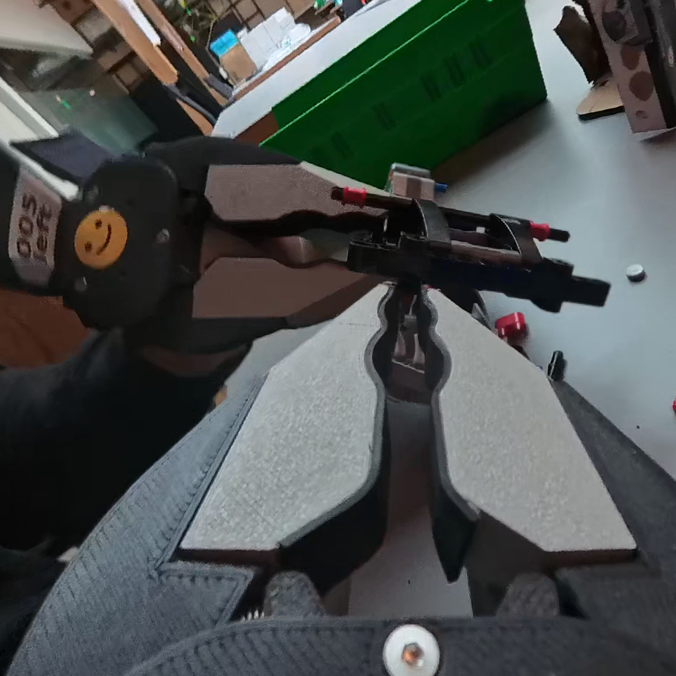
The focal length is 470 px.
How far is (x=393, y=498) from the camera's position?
20.4 cm

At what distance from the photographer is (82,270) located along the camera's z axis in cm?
21.7

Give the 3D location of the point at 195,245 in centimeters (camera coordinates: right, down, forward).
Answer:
(-5.8, -4.0, 21.3)

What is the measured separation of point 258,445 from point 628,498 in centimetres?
6.0

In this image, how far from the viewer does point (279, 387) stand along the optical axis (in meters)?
0.096

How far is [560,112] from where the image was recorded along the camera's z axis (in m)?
0.359

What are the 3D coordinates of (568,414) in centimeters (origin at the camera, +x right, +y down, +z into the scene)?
(4.3, 1.4, 8.1)

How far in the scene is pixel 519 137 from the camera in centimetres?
37.3

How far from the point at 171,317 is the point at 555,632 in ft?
0.605

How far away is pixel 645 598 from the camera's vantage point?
5.4 centimetres

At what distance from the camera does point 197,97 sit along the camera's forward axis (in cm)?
362.0

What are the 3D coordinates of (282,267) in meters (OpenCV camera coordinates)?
(-0.020, -0.028, 0.190)

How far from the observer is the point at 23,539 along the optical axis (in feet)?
1.205

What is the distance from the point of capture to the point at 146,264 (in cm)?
20.7
